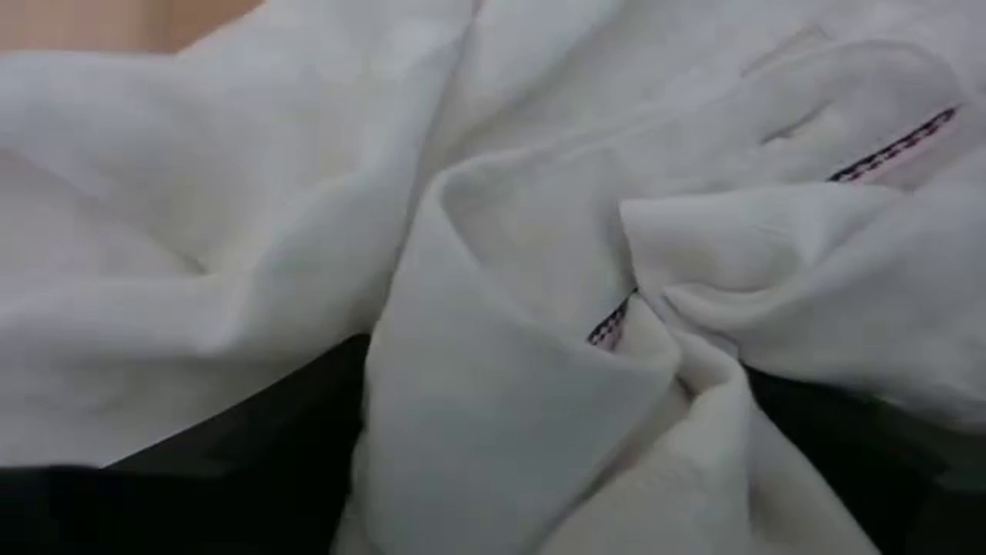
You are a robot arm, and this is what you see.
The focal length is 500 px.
left or right of the jaws: the white garment near column 617, row 330
Answer: Right.
For pointing straight at the cloth near column 509, row 355, is the needed shift up or down in the camera frame?
Answer: Up.
Which direction and how far sideways to align the fingertips with the cloth near column 509, row 355?
Answer: 0.008 m left.
